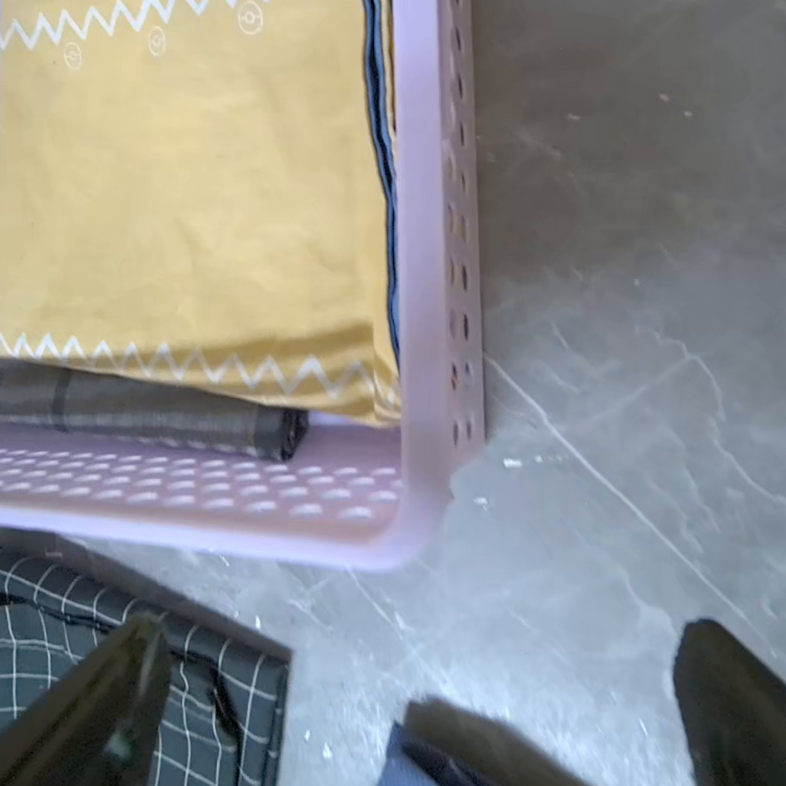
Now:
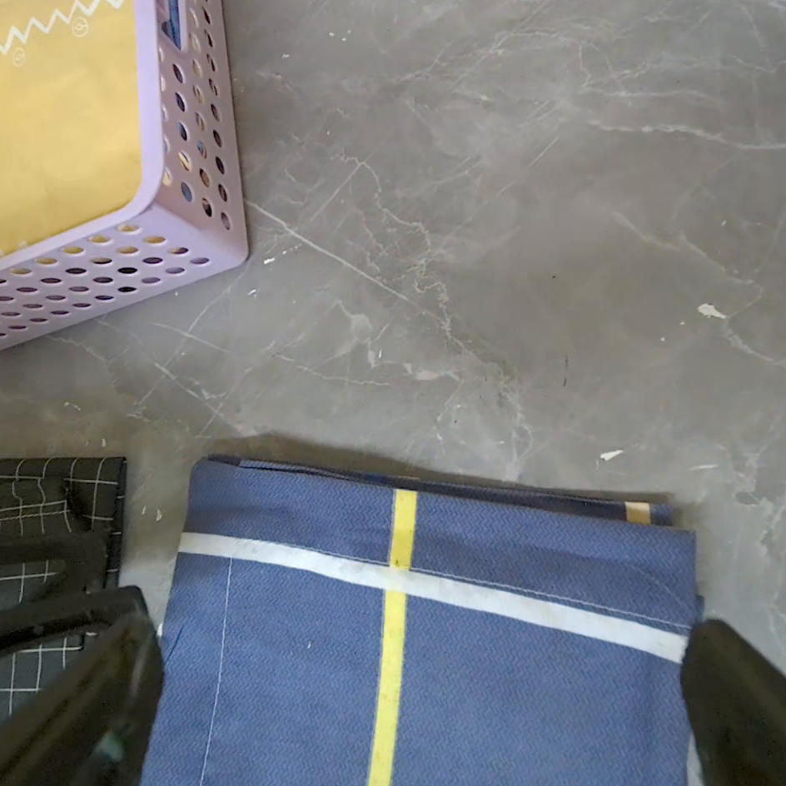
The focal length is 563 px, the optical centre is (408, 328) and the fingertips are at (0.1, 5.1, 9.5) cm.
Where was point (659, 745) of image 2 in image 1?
out of view
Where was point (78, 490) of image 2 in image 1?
[229, 691]
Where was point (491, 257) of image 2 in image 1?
out of view
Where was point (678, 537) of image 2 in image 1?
out of view
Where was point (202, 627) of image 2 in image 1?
out of view
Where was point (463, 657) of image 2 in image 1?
out of view
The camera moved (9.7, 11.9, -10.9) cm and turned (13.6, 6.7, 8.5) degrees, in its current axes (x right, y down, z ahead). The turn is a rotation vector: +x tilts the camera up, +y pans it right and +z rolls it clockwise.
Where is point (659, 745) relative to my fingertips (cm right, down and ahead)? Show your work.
Same point in image 1: out of view, so can't triangulate
Depth ≈ 19.2 cm
Right of the camera ≈ 8.5 cm
Down from the camera ≈ 13.3 cm
From the fingertips = (right, down, depth) - fingertips = (8.5, 13.3, 19.2) - (0.1, 5.1, 9.5) = (8.4, 8.2, 9.7) cm
Would the fingertips close on that exact spot? no
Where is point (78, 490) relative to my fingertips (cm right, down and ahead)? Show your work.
Same point in image 1: (229, 691)
Lens distortion: small
Corrected for the turn = (229, 691) rotated by (-13.6, -6.7, -8.5) degrees = (186, 982)
Shift in y = 982 - 490 = 492 px
Pixels from centre = 982 - 328 = 654 px
Depth = (focal length * move down - pixels from centre * move ahead) / shift = (563 * 11.9 - 654 * (-10.9)) / 492 = (6699.7 - (-7128.6)) / 492 = 13828.3 / 492 = 28.1 cm
Right of the camera ≈ -16.6 cm
Down from the camera ≈ 7.5 cm
From the fingertips = (right, down, depth) - fingertips = (-16.6, 7.5, 28.1) - (0.1, 5.1, 9.5) = (-16.7, 2.4, 18.6) cm
Would the fingertips close on that exact spot? no
